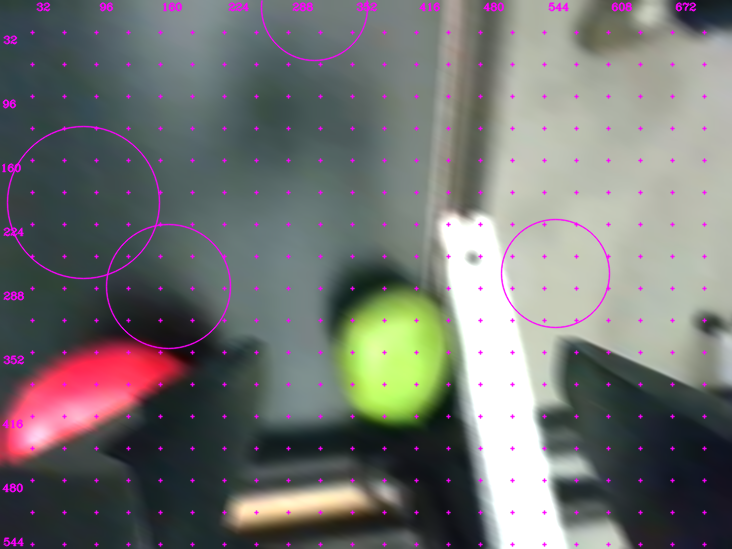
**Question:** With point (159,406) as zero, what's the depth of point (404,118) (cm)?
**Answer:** By about 12.3 cm.

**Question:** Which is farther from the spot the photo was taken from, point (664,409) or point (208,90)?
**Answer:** Probably point (208,90).

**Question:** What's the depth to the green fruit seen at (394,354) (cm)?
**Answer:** Estimated at 18.6 cm.

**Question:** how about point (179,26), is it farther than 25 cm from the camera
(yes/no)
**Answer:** no

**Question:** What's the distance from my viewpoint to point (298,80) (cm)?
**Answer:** Somewhere near 18.2 cm.

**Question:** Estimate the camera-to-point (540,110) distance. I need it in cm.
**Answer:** I'd estimate 20.2 cm.

